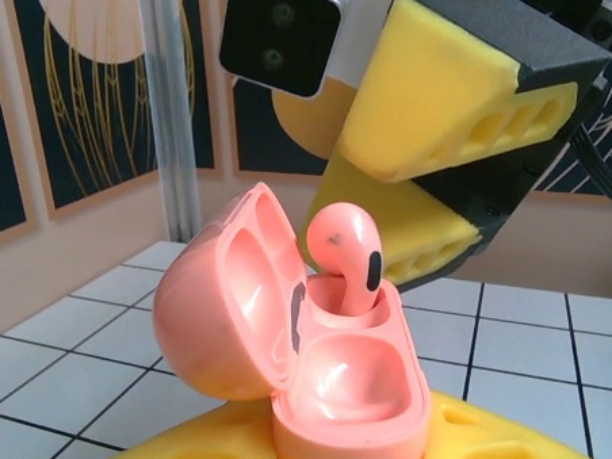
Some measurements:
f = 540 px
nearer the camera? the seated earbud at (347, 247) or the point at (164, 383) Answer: That would be the seated earbud at (347, 247).
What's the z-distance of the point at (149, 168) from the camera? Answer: 82.7 cm from the camera.
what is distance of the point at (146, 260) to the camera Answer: About 79.2 cm.
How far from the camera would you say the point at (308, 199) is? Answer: About 81.5 cm from the camera.
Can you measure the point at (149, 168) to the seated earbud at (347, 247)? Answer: Roughly 77.7 cm in a straight line.
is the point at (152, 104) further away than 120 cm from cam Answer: No
